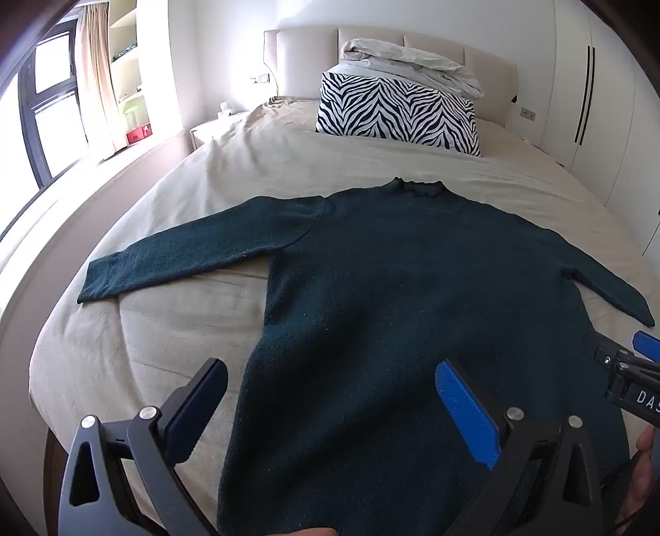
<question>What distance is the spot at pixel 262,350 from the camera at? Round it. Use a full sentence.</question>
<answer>The distance from the camera to the spot at pixel 262,350 is 0.23 m.</answer>
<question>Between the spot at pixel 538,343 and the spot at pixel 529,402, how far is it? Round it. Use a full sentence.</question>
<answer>The spot at pixel 529,402 and the spot at pixel 538,343 are 0.08 m apart.</answer>
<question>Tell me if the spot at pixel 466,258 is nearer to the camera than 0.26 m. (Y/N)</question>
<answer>N.</answer>
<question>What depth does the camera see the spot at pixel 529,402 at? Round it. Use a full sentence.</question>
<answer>The spot at pixel 529,402 lies at roughly 0.18 m from the camera.</answer>
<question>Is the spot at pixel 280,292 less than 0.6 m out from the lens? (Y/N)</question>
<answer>Y.</answer>
